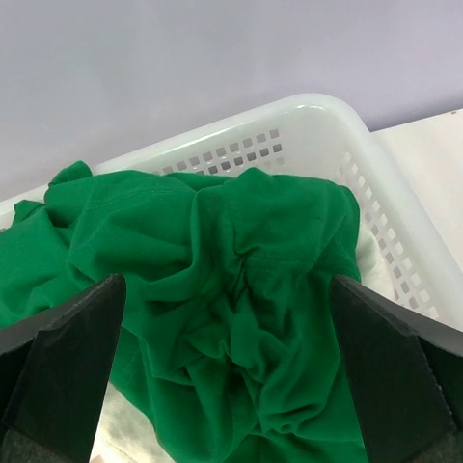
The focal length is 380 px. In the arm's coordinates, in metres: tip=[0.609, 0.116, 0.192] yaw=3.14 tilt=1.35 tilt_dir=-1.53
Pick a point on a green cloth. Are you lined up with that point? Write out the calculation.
Green cloth: at (228, 357)
Spot straight below the gripper: (239, 306)
Gap right in the image ≈ -0.010 m
Gap up in the image ≈ -0.019 m
Image right, in the arm's axes = (cos(yaw), sin(yaw)) = (cos(3.14), sin(3.14)) = (-1.000, 0.002)
Image up, in the arm's axes = (-sin(yaw), cos(yaw)) = (-0.002, -1.000)
Move = gap right × image right + gap up × image up = -0.010 × (-1.000, 0.002) + (-0.019) × (-0.002, -1.000) = (0.010, 0.019) m
New position = tip + move = (0.609, 0.116) + (0.010, 0.019) = (0.619, 0.135) m
Distance to move = √(0.010² + 0.019²) = 0.021 m
Lined up (within 0.02 m)? 0.021 ≥ 0.02, so no
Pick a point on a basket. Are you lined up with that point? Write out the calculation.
Basket: at (309, 135)
Spot straight below the gripper: (239, 306)
Gap right in the image ≈ 0.045 m
Gap up in the image ≈ 0.144 m
Image right, in the arm's axes = (cos(yaw), sin(yaw)) = (cos(3.14), sin(3.14)) = (-1.000, 0.002)
Image up, in the arm's axes = (-sin(yaw), cos(yaw)) = (-0.002, -1.000)
Move = gap right × image right + gap up × image up = 0.045 × (-1.000, 0.002) + 0.144 × (-0.002, -1.000) = (-0.045, -0.144) m
New position = tip + move = (0.609, 0.116) + (-0.045, -0.144) = (0.564, -0.028) m
Distance to move = √((-0.045)² + (-0.144)²) = 0.151 m
Lined up (within 0.02 m)? 0.151 ≥ 0.02, so no
